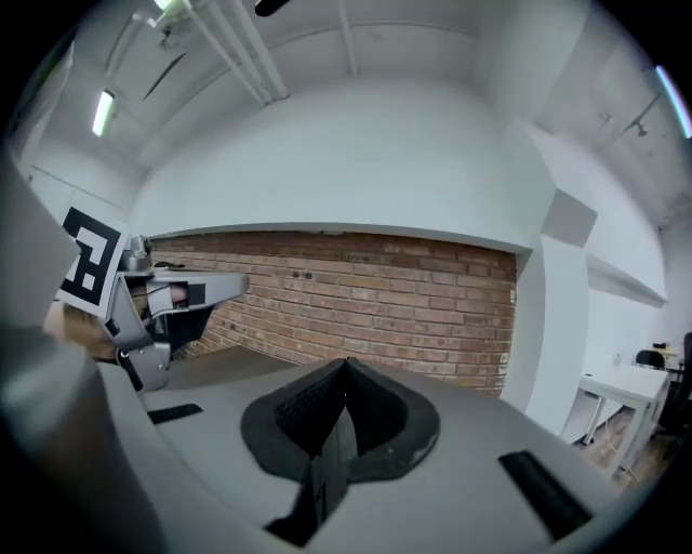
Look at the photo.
Q: Could you tell me how far apart the point at (x=455, y=223) and the point at (x=369, y=248) really are?
A: Approx. 0.394 meters.
Q: Could you tell me how far apart the point at (x=448, y=161) and the point at (x=244, y=366) really are?
A: Approx. 1.328 meters.
Q: Could you tell me how far apart the point at (x=267, y=192) and the point at (x=254, y=367) really are?
A: Approx. 0.867 meters.
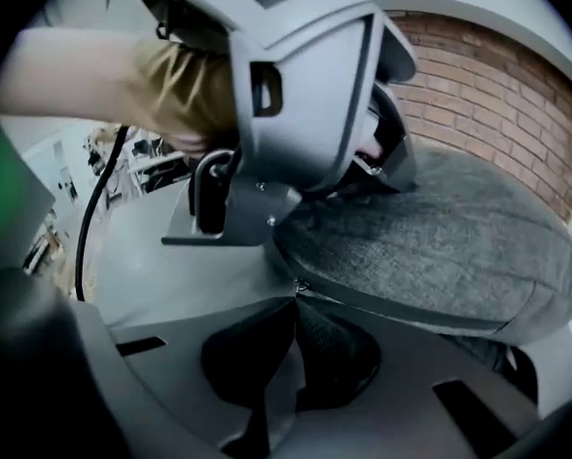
Q: Could you tell me how far apart the point at (x=371, y=118) and the point at (x=216, y=235) really are?
A: Approx. 0.107 meters.
Q: Could you tell me how far apart the point at (x=369, y=158) and the point at (x=265, y=233) really are?
A: Approx. 0.080 meters.
Q: Could you tell me how far apart the point at (x=255, y=215) and the point at (x=367, y=150) really are?
A: Approx. 0.076 meters.
